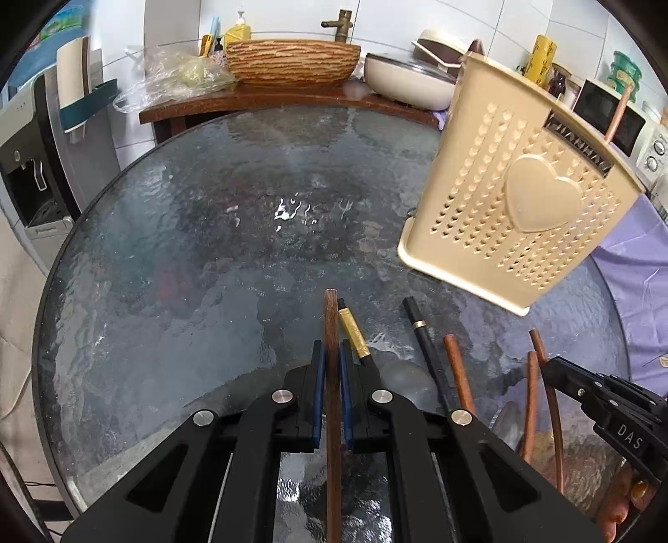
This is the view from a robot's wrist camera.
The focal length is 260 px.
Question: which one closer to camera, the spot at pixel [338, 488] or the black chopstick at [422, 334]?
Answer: The spot at pixel [338, 488]

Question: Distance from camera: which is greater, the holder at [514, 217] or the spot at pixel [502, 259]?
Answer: The spot at pixel [502, 259]

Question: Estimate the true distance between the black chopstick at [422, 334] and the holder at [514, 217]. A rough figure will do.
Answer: 10 cm

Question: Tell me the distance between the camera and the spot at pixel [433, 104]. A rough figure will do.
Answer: 53 cm

